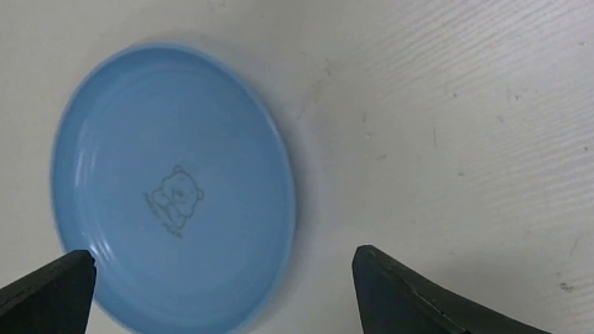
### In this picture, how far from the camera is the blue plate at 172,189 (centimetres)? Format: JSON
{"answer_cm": 32.9}

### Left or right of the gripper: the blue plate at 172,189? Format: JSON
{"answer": "left"}

